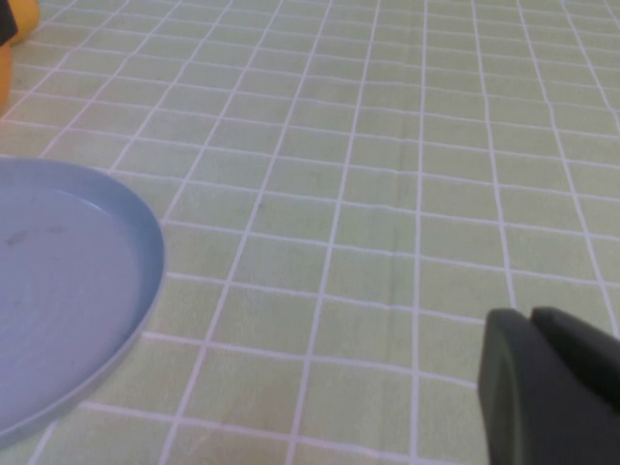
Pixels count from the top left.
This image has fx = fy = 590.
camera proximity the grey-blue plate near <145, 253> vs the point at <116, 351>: The point at <116, 351>
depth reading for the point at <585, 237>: 34.0 cm
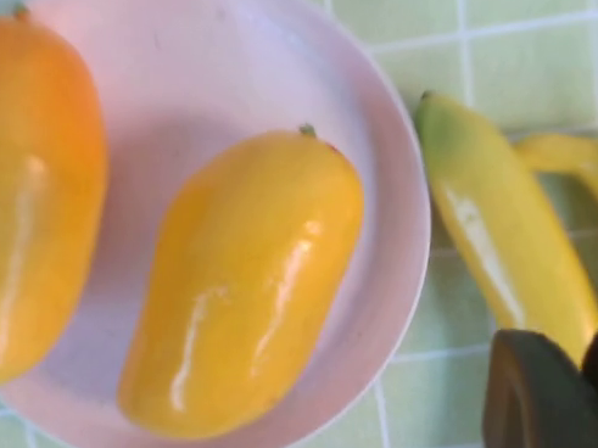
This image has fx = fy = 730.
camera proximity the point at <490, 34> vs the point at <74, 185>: The point at <74, 185>
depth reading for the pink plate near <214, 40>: 29.4 cm
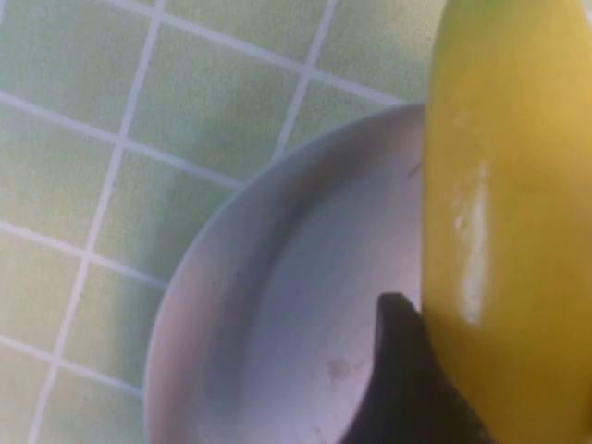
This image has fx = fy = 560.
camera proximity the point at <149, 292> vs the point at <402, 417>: The point at <402, 417>
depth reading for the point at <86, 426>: 21.0 cm
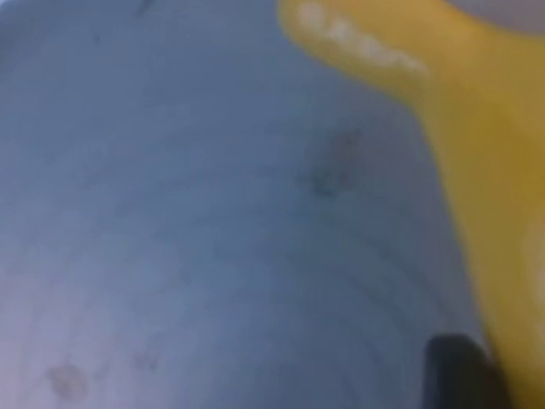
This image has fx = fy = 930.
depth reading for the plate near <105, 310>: 16.9 cm
